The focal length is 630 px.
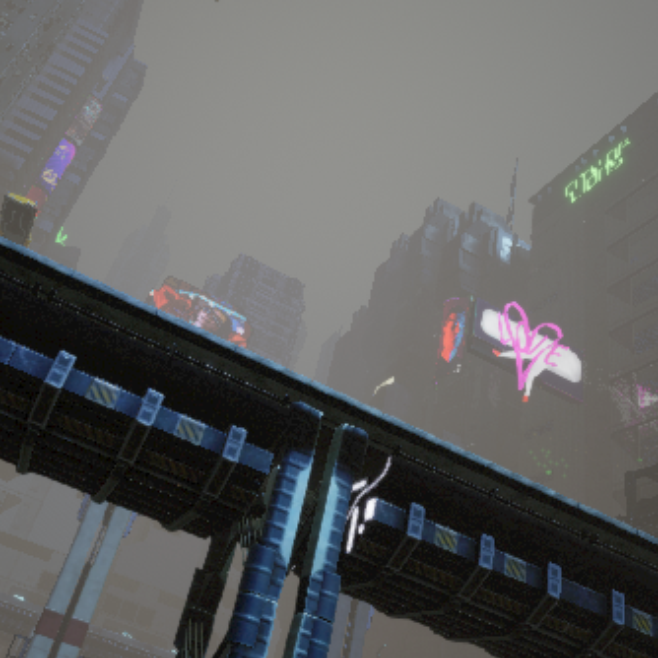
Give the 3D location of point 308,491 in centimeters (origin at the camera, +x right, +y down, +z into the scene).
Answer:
(-51, 344, 1305)

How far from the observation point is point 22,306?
27.0ft

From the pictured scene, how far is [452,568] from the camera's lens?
10.2 metres

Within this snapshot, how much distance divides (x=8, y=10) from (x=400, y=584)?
81.4 meters

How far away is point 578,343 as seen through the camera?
73.9 metres

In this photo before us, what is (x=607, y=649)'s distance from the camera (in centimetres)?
1111

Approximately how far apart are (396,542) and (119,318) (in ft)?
18.0

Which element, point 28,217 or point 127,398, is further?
point 28,217

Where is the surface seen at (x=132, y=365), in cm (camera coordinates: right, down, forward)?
(-286, 55, 873)

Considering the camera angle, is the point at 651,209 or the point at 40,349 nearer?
the point at 40,349

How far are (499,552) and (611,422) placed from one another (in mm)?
58962

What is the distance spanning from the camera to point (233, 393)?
9191 millimetres

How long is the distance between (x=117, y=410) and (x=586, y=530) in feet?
26.8

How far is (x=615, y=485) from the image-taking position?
60.2 metres

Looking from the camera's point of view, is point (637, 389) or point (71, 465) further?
point (637, 389)

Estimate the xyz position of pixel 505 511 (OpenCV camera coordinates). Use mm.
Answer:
(2786, 3027, 10643)

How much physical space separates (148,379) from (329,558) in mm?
3683

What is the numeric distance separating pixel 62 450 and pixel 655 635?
10.3m

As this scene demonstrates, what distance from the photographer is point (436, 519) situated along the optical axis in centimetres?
1053

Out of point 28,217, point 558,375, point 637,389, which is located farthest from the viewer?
point 558,375

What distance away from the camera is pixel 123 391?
8617mm

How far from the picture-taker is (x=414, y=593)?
420 inches

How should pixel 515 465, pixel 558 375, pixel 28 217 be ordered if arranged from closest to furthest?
pixel 28 217 < pixel 558 375 < pixel 515 465
